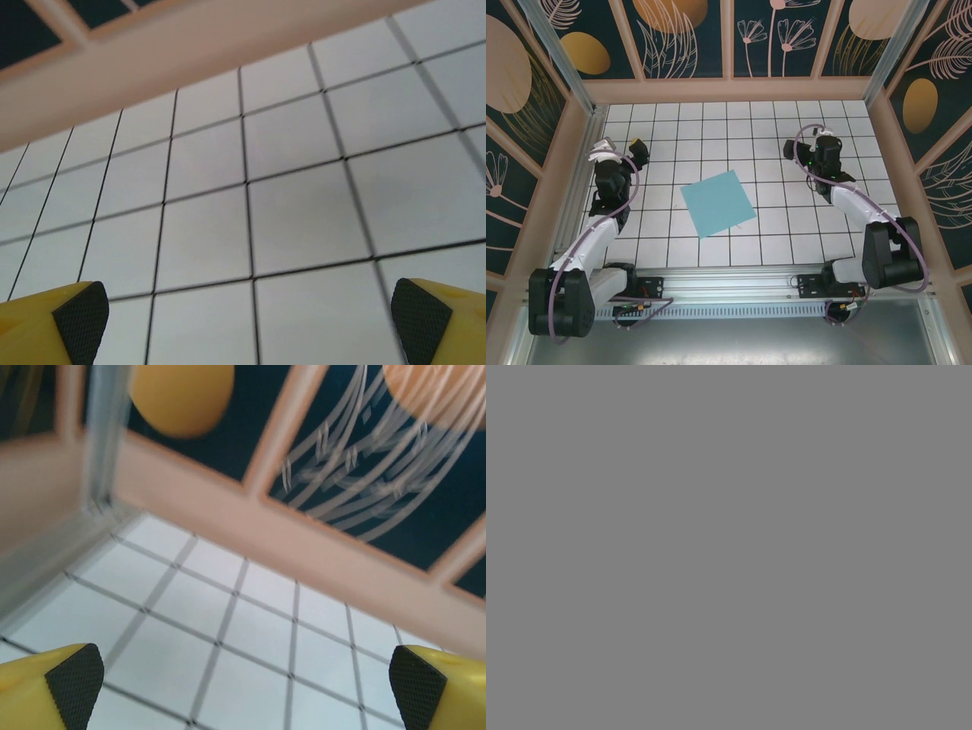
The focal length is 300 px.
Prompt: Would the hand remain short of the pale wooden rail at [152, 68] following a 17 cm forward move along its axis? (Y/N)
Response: Y

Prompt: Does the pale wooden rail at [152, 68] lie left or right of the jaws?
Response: Hmm, left.

